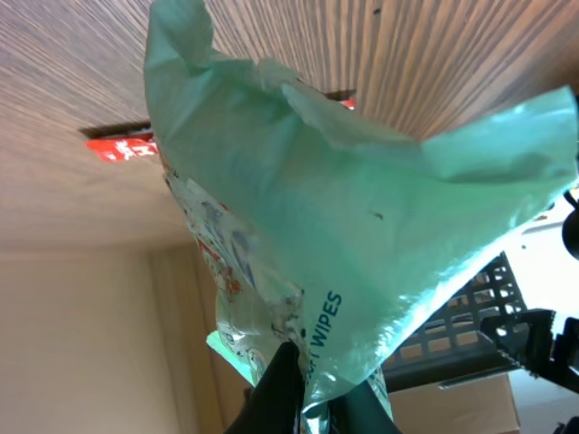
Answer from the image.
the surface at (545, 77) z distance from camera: 277 millimeters
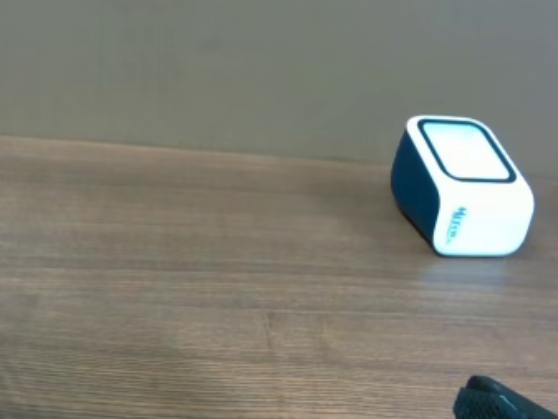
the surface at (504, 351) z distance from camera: 400 millimeters
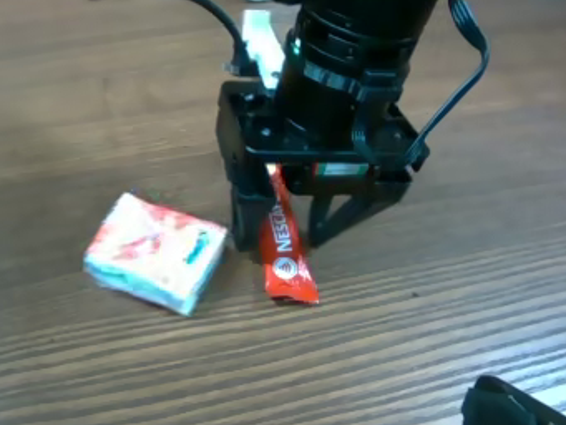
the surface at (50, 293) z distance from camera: 306 millimeters
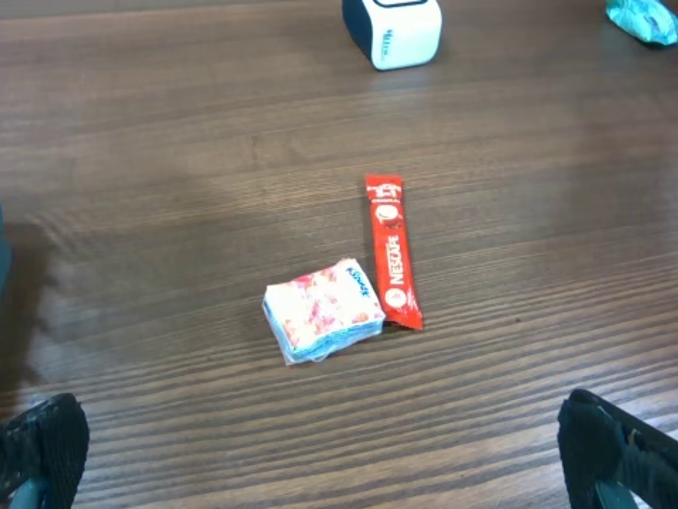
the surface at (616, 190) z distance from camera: 447 millimeters
